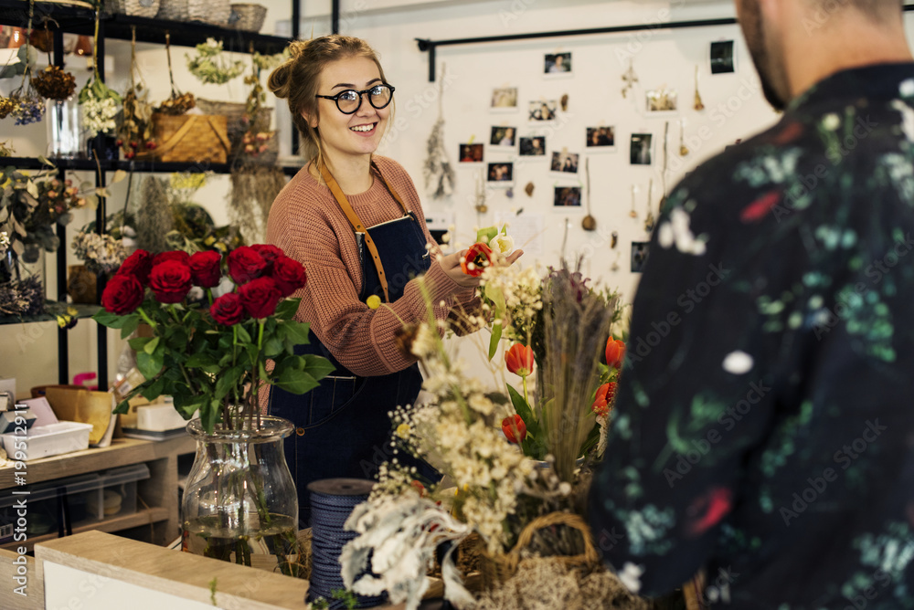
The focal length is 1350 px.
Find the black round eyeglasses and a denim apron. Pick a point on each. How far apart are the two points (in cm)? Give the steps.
Black round eyeglasses: pixel (356, 98), depth ~ 283.3 cm
Denim apron: pixel (347, 395), depth ~ 286.9 cm
Offset across the image ~ 62.8 cm
Depth offset = 286.9 - 283.3 = 3.6 cm
Distance = sqrt(offset across the image**2 + depth offset**2) = sqrt(62.8**2 + 3.6**2) = 62.9 cm
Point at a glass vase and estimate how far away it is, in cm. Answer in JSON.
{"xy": [243, 498], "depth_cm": 224.3}
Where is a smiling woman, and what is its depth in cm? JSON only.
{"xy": [354, 261], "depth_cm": 281.0}
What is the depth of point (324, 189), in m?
2.848
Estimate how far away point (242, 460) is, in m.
2.243
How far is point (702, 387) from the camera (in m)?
1.613
